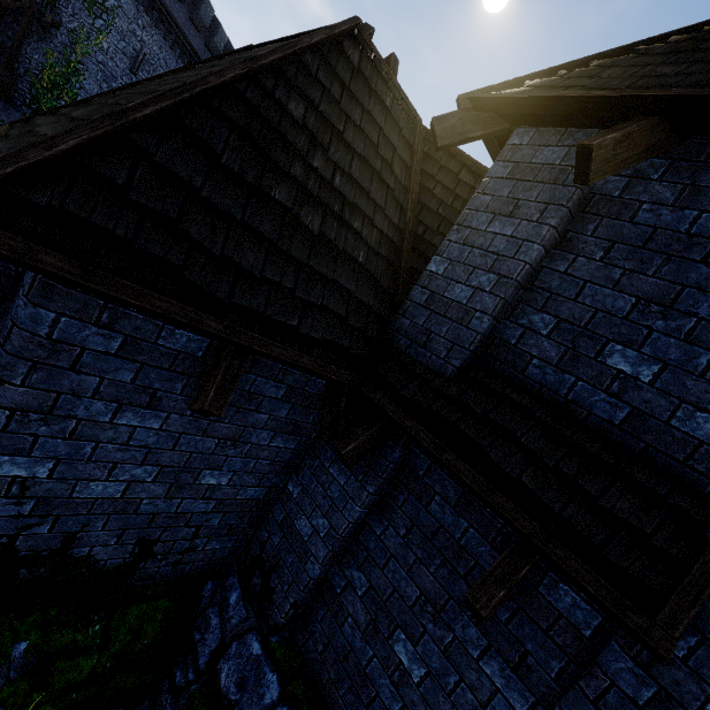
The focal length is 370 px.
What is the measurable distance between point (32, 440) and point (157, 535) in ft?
5.50

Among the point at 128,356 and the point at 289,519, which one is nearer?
the point at 128,356

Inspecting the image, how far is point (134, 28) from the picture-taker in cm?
2252

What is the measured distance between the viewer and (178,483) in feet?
11.7

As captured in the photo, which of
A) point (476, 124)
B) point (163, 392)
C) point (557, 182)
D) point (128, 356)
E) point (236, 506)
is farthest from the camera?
point (236, 506)

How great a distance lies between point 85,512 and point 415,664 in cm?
308

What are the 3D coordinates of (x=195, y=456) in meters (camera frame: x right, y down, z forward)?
(-1.54, 0.98, 3.52)

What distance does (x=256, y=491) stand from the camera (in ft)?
14.0

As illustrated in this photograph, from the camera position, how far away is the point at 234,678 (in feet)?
11.5

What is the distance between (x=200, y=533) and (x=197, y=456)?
1.15 m

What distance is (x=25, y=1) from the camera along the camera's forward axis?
798 inches

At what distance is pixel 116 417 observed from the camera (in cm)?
289

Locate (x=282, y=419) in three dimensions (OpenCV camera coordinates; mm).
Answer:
(-789, 703, 3986)

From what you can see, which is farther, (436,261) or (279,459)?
(279,459)

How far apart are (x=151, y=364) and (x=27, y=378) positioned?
737 mm

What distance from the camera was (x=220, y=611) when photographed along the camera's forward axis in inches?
158

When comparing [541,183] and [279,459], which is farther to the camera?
[279,459]

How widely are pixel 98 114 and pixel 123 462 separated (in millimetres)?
2766

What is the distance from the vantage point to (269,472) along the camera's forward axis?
426 centimetres

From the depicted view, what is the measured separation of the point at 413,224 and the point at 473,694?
458 centimetres

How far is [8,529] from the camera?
280 cm

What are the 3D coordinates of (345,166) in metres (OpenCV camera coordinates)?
(-0.09, -1.87, 3.68)

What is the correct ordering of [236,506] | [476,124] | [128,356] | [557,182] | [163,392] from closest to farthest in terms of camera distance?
[128,356] < [163,392] < [557,182] < [476,124] < [236,506]
